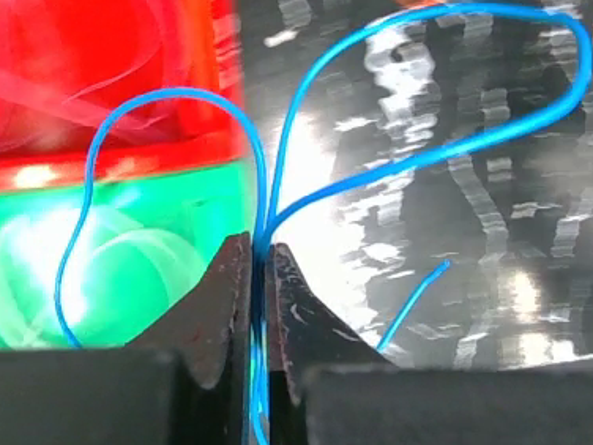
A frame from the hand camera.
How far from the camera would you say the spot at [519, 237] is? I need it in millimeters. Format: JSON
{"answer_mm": 349}
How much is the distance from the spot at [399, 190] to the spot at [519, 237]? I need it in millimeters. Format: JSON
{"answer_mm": 75}
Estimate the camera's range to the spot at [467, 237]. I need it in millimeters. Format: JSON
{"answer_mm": 345}
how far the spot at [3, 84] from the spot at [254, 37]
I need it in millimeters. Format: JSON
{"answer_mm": 127}
